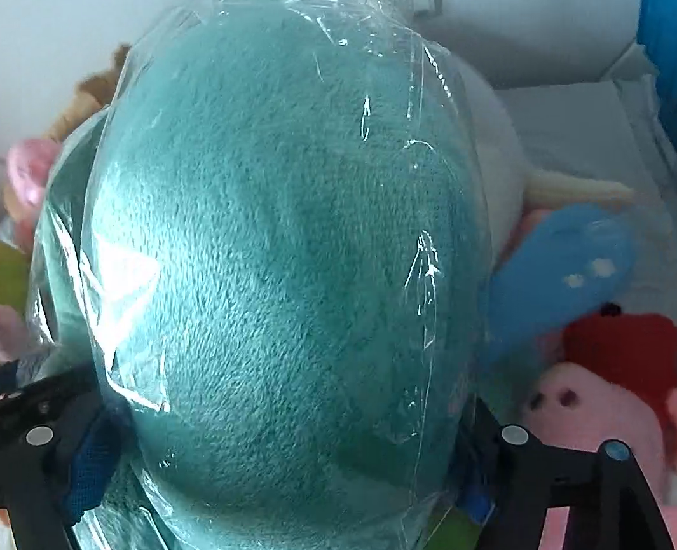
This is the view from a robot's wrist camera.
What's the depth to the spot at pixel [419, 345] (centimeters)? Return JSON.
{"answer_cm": 7.6}
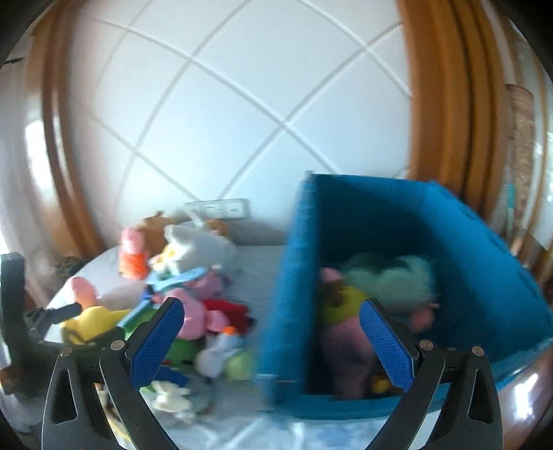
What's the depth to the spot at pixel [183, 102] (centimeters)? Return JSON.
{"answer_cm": 60.1}
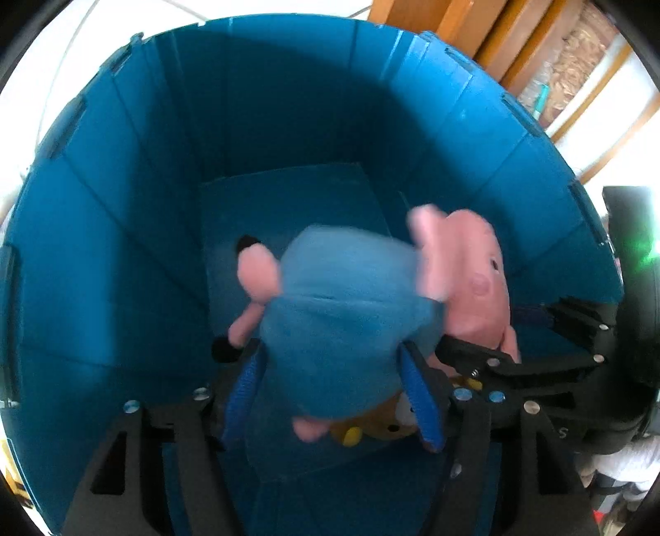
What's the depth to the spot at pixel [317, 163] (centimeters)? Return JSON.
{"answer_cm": 43.7}
